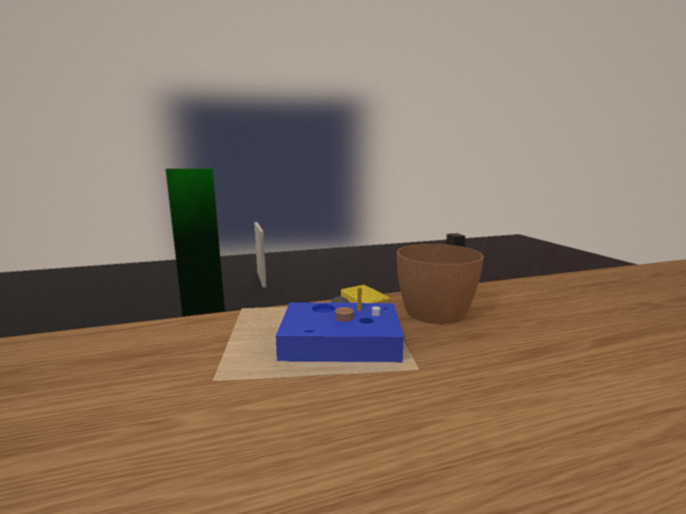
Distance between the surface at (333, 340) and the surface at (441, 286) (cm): 22.5
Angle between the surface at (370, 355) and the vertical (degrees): 0
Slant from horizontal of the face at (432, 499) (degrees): 0
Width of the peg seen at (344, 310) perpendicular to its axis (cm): 3.0
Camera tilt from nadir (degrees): 75
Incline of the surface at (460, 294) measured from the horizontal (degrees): 79
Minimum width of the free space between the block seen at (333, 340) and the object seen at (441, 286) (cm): 4.0
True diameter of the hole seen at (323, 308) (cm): 4.1
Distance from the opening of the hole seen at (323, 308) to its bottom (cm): 0.9
